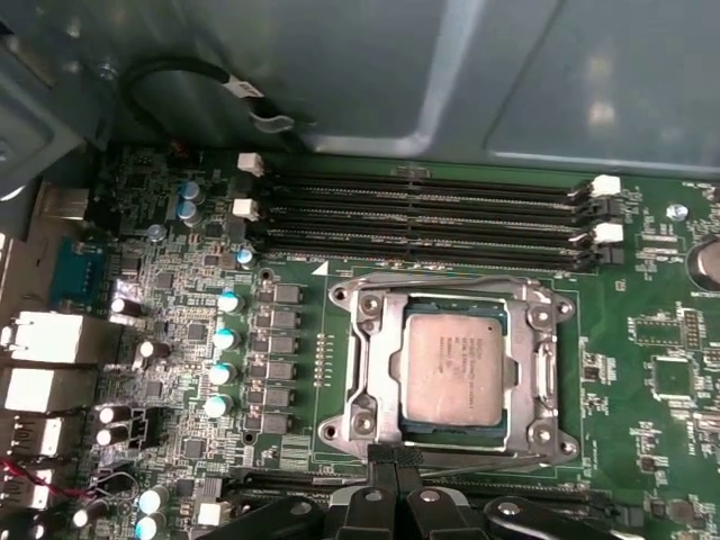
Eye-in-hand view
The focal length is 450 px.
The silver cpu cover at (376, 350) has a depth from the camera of 17.7 cm.
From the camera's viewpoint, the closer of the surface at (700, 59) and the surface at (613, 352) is the surface at (700, 59).
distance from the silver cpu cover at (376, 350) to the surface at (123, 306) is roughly 10.1 cm
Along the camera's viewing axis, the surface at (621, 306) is 18.7 cm out.
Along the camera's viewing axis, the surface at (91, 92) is 15.1 cm out.
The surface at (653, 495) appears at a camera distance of 17.2 cm.
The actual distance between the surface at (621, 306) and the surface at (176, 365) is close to 18.8 cm.
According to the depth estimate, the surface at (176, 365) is 18.2 cm from the camera.
